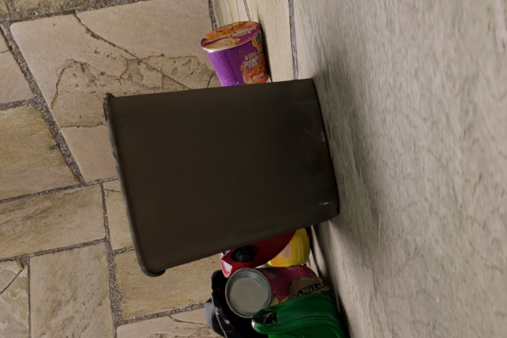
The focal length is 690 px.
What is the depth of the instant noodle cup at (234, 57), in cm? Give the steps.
Opposite edges: (230, 23), (239, 85)
Real size across the line of sight ≈ 11.0 cm
Size in the image = √((239 - 230)² + (85 - 23)²) = 63 px
Distance = focal length × real size / size in the image = 690 × 11.0 / 63 = 120.5 cm
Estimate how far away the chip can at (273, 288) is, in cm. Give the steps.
Opposite edges: (226, 303), (308, 266)
Real size across the line of sight ≈ 13.3 cm
Size in the image = √((308 - 226)² + (303 - 266)²) = 90 px
Distance = focal length × real size / size in the image = 690 × 13.3 / 90 = 102.0 cm
